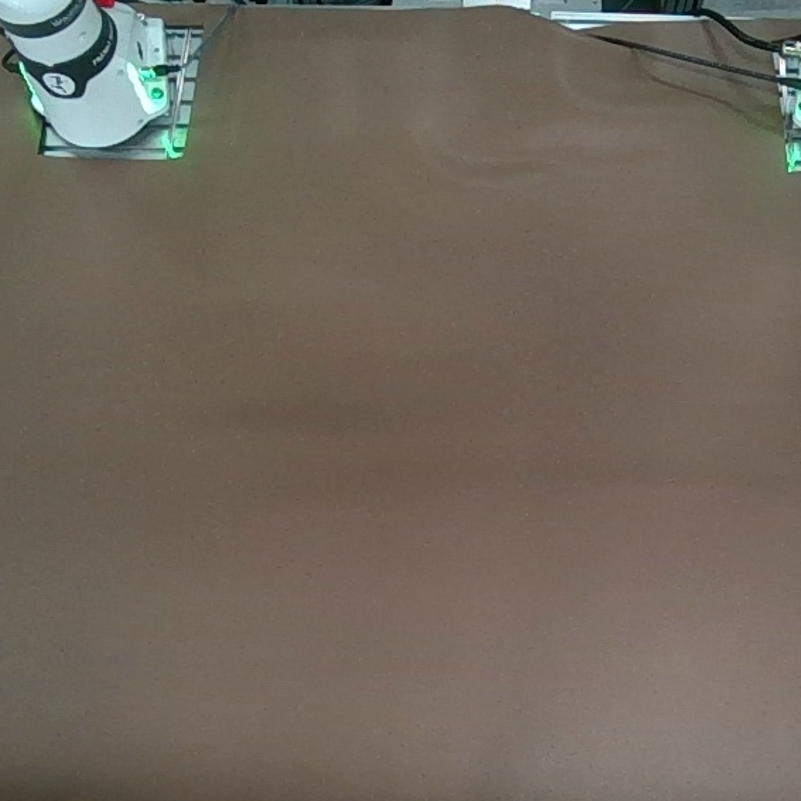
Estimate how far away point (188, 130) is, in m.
1.26
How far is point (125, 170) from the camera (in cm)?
124.8
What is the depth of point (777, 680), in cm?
102.9
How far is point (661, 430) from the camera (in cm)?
112.3
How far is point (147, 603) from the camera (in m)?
1.05
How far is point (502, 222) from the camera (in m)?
1.21
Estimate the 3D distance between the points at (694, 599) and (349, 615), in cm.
39.5
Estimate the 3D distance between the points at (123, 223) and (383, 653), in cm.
66.8
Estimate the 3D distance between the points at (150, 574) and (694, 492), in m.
0.65
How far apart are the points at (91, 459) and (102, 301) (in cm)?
21.7
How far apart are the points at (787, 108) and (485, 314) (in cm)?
52.2
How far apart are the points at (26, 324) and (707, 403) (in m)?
0.86
